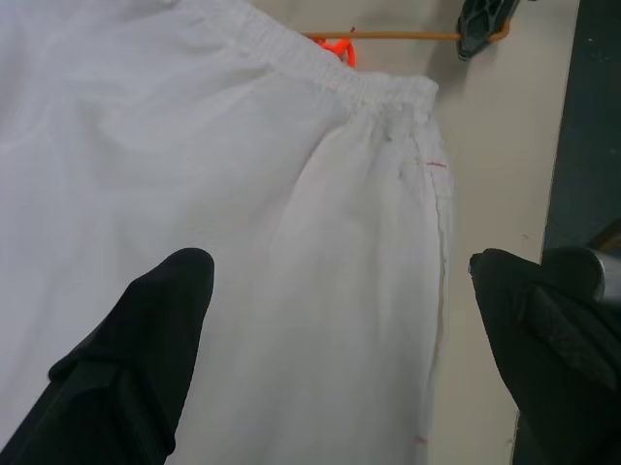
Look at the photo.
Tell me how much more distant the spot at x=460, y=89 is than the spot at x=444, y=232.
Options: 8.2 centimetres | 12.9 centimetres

8.2 centimetres

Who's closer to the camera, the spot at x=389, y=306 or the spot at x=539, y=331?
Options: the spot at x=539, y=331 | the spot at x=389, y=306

the spot at x=539, y=331

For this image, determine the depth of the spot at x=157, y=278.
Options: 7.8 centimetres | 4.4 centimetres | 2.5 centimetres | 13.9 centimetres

7.8 centimetres

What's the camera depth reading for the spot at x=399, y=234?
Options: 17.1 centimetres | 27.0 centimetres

17.1 centimetres

